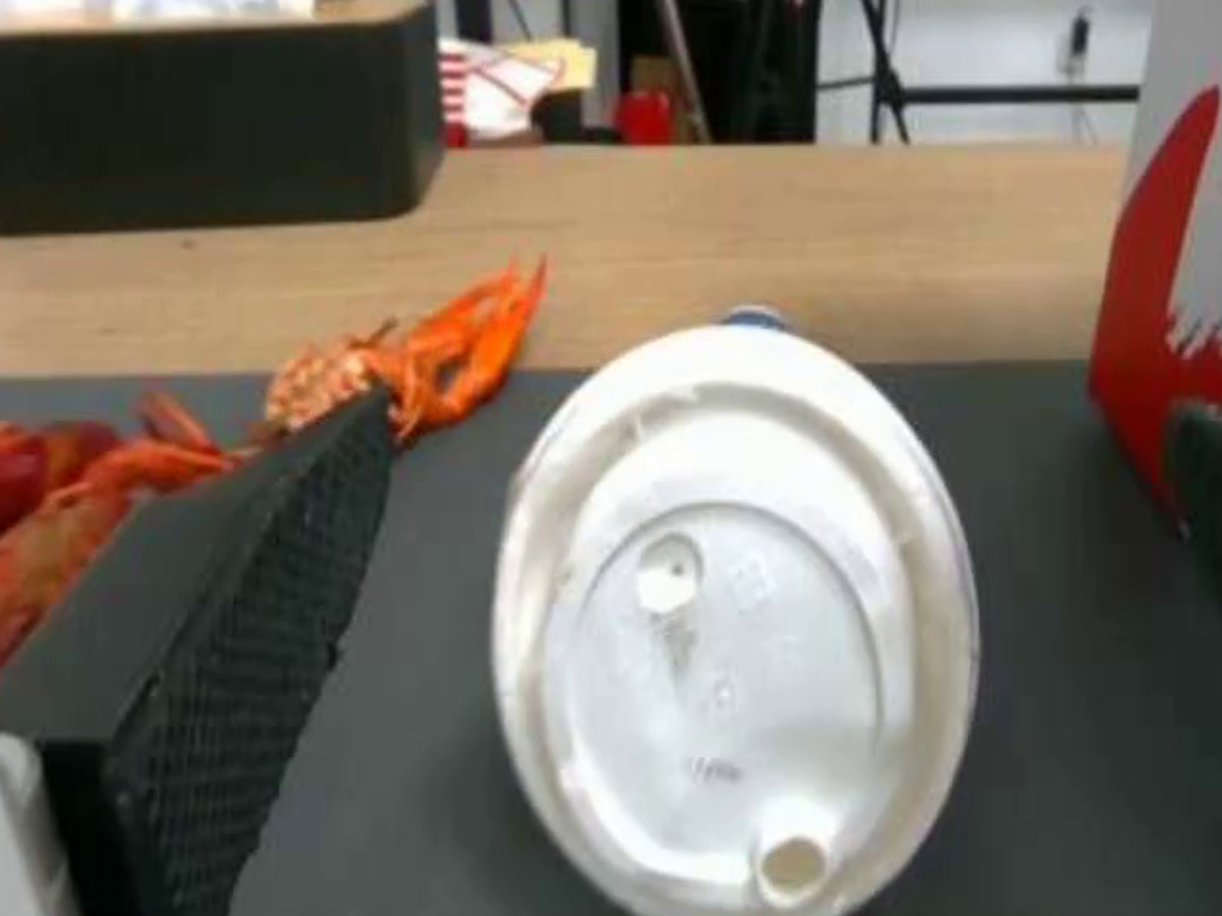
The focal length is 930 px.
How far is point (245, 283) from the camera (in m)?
0.44
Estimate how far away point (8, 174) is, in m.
0.48
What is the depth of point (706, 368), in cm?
16.2
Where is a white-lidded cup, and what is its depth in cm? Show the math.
Pixel: (739, 616)
Edges: (494, 634), (976, 634)
Span in pixels = 976 - 494 = 482 px
Actual span ~ 8.6 cm
Depth = focal length * actual span / span in pixels = 930 * 8.6 / 482 = 16.6 cm
